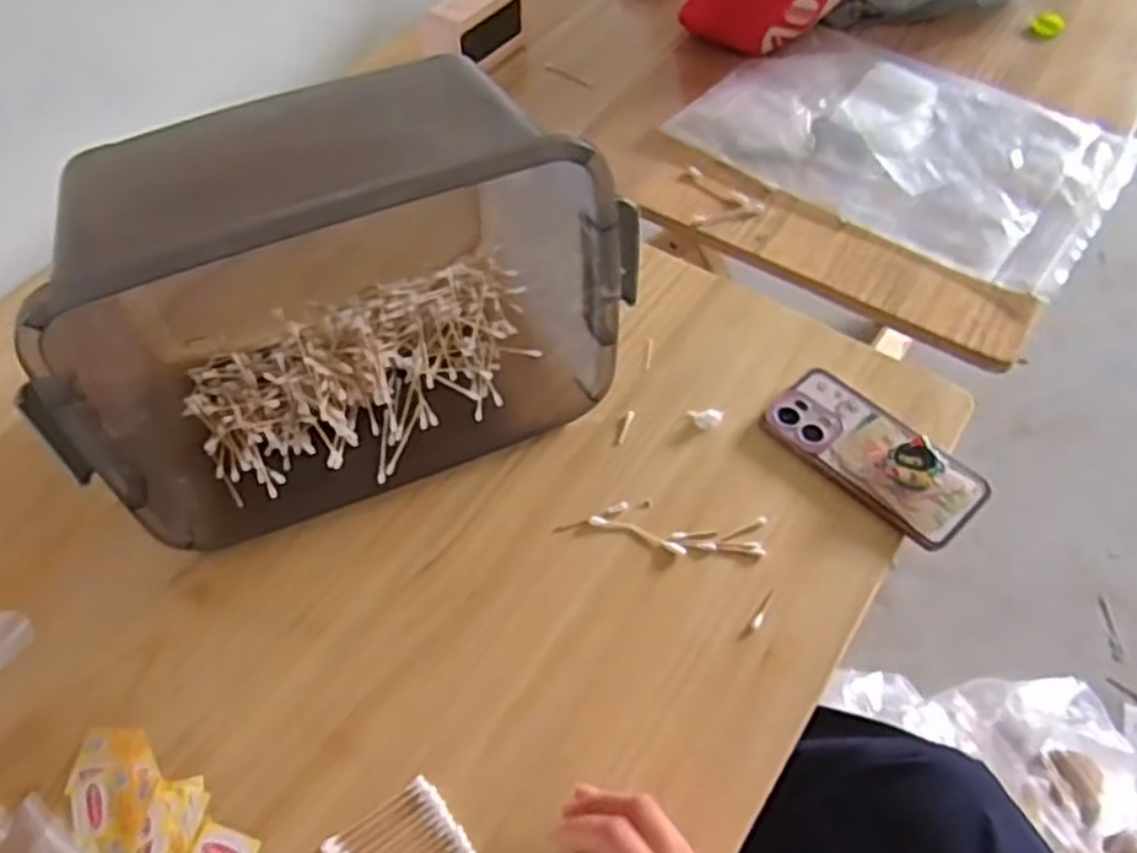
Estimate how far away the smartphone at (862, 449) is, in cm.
65.1
